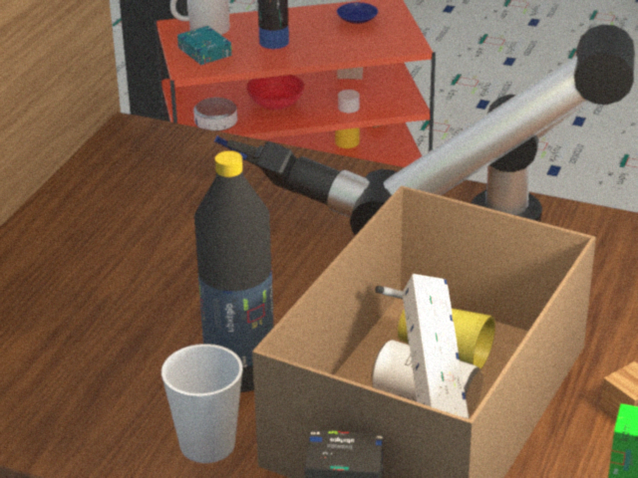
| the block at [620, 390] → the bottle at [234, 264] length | 0.5 m |
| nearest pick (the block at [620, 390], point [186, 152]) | The block at [620, 390] |
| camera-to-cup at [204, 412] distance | 1.7 m |
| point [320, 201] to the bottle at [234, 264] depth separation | 0.4 m |
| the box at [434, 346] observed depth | 1.8 m |
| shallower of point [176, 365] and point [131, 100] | Point [176, 365] |
